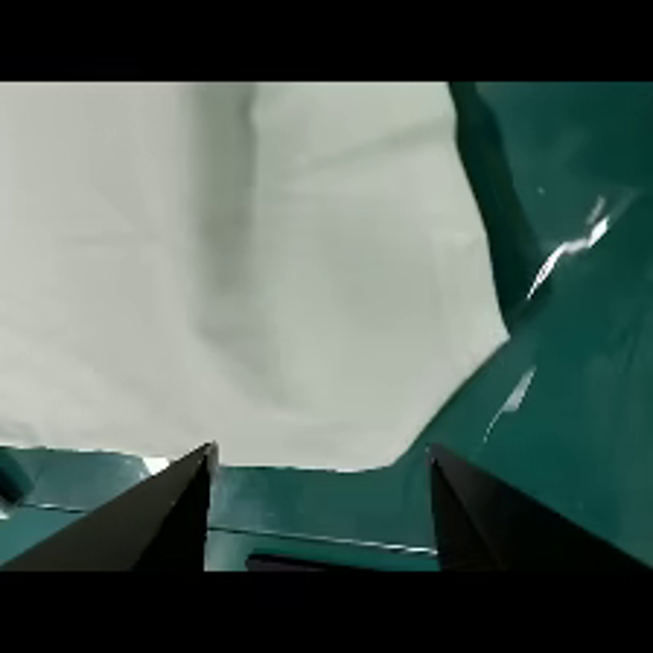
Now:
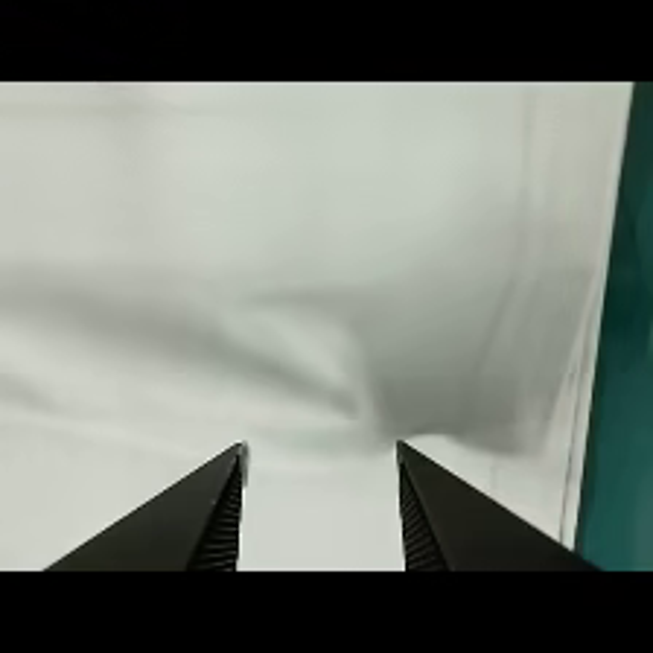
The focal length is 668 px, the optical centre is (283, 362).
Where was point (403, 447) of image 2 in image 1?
on the gripper
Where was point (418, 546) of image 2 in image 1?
on the gripper
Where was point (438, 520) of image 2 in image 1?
on the gripper
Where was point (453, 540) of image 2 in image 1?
on the gripper
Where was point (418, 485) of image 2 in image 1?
on the gripper
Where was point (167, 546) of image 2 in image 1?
on the gripper
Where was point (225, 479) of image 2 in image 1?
on the gripper
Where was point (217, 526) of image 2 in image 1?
on the gripper
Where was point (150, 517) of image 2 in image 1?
on the gripper
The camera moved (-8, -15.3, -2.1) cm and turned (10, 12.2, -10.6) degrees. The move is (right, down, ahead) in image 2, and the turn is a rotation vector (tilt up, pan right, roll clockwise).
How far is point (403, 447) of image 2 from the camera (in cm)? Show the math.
Same point in image 1: it moves with the camera, so can't triangulate
Estimated depth ~ 16.3 cm
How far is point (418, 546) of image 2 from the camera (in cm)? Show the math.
Same point in image 1: it moves with the camera, so can't triangulate
Estimated depth ~ 14.2 cm
